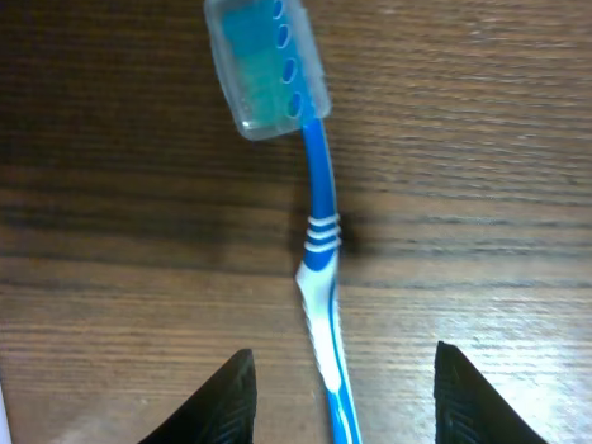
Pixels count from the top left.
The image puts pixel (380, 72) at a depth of 0.11 meters.
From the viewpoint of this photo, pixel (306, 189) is 0.12 meters away.
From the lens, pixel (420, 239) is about 0.12 meters away.
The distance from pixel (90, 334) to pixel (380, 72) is 0.12 meters.
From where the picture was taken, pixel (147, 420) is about 0.14 meters away.
